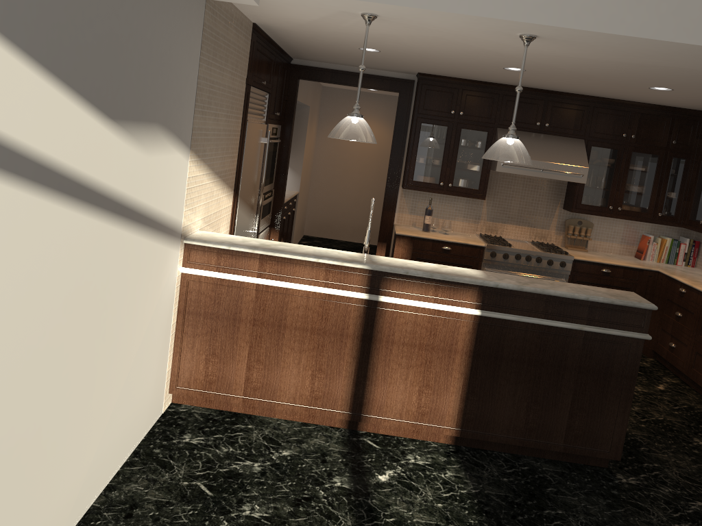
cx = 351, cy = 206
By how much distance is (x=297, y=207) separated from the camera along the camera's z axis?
9.06 metres

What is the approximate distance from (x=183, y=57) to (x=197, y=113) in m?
0.45

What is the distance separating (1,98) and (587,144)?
5916 millimetres

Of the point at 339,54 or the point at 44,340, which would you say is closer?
the point at 44,340

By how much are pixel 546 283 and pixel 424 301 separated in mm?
793

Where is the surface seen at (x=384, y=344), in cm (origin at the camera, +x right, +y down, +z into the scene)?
(21, 85, 370)

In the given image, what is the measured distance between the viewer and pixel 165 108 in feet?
9.94

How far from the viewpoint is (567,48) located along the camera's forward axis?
396 cm

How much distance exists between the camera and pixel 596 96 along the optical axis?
638 cm

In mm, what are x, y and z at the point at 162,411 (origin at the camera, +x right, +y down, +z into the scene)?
(-1156, 1263, 3719)

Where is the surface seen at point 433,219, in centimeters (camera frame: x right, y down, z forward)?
(91, 15, 666)

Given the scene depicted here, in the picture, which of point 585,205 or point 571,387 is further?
point 585,205

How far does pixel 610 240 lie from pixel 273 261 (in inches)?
184

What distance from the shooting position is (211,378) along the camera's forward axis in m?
3.77

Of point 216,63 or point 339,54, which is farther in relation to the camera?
point 339,54

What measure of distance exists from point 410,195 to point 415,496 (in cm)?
406

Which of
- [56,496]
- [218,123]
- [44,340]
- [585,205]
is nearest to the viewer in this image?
[44,340]

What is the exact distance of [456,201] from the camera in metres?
6.88

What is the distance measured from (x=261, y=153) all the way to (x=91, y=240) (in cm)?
342

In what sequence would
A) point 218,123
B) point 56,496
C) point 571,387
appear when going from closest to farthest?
point 56,496
point 571,387
point 218,123

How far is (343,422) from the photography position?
3.84 m

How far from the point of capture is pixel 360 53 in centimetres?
559

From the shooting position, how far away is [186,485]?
3036 mm
